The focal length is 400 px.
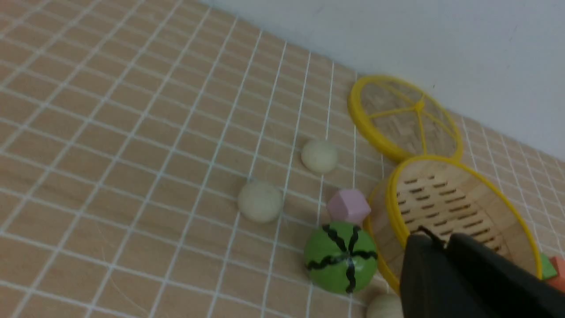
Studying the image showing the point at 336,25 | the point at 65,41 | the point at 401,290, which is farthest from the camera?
the point at 336,25

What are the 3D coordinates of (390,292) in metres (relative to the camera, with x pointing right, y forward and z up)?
(0.122, 0.462, -0.149)

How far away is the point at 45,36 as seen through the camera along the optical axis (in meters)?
0.504

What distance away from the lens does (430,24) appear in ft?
2.197

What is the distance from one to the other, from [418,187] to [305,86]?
242mm

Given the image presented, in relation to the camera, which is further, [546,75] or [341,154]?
[546,75]

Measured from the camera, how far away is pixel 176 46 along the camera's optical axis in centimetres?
59.3

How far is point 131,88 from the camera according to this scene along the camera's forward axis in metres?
0.504

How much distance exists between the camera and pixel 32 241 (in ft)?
1.137

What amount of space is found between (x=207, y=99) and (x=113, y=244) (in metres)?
0.245

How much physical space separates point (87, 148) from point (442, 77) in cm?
61.1

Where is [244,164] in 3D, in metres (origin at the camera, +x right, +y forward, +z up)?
(-0.050, 0.498, -0.001)

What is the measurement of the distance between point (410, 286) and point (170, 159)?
15.35 inches

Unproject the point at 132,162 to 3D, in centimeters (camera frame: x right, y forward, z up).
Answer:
(-16.6, 43.6, 0.2)

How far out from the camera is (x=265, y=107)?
1.910 feet

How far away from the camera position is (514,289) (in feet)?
0.276

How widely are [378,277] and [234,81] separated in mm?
339

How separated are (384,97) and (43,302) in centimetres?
56.4

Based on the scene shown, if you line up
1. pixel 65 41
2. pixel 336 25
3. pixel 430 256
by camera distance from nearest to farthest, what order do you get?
pixel 430 256 → pixel 65 41 → pixel 336 25

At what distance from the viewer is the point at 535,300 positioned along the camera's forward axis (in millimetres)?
79

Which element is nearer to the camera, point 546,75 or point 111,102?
point 111,102

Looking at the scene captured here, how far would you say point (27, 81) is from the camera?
1.476 ft
